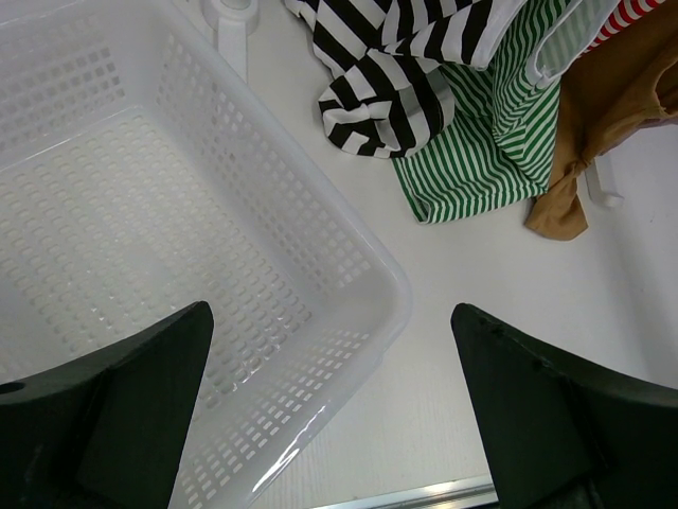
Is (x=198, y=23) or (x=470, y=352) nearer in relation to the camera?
(x=470, y=352)

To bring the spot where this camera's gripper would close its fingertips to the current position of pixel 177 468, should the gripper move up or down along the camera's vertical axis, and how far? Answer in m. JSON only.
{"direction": "down", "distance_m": 0.039}

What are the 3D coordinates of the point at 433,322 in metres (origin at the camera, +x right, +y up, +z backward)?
(0.099, -0.068, -0.438)

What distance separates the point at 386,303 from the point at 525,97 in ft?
0.670

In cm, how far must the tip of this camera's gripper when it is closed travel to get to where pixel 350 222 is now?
17.7

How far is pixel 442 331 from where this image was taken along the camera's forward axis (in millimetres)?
439

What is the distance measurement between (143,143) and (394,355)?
31.7 centimetres

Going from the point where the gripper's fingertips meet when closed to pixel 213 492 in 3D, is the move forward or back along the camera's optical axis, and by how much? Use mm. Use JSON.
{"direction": "forward", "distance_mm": 105}

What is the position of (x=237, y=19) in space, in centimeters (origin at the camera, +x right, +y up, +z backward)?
(-11.0, 25.5, -43.8)

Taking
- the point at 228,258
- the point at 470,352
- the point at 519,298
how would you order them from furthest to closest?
the point at 519,298 → the point at 228,258 → the point at 470,352

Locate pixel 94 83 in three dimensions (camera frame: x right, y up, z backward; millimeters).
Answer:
(-209, 149, -347)

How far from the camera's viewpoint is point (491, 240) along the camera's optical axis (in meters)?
0.495

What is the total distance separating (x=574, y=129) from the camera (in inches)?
19.78

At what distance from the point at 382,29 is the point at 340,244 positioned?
275mm

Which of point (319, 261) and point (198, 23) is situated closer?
point (319, 261)

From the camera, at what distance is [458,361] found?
435 millimetres

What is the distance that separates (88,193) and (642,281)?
67.7 cm

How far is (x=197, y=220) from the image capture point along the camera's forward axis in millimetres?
384

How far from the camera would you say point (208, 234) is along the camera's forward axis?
15.08 inches

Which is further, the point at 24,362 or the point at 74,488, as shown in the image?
the point at 24,362

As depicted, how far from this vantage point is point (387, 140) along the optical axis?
1.506ft

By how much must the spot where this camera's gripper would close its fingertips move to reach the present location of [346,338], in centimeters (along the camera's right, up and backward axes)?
(0.7, -4.4, -17.8)

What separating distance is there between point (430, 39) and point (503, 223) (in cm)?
24.5

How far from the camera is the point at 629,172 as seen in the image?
623 mm

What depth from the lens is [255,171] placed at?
1.142 ft

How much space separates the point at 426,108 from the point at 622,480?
0.442 metres

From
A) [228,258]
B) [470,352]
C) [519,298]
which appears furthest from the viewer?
[519,298]
